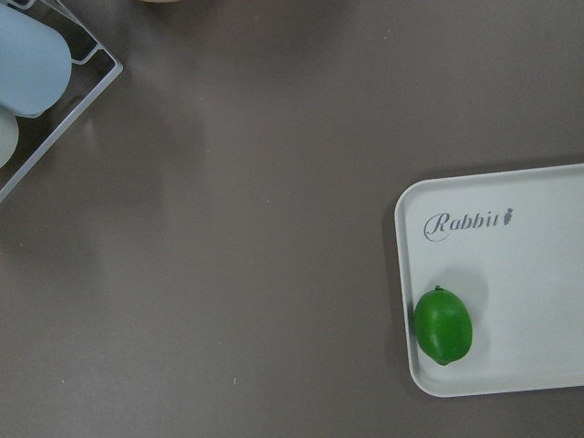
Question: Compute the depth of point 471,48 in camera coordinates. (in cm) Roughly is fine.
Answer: 40

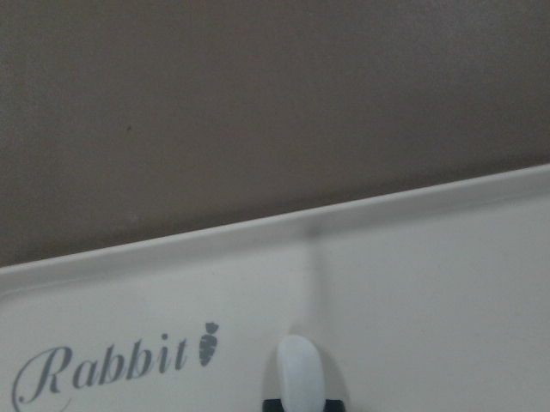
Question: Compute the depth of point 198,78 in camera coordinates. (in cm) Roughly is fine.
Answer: 19

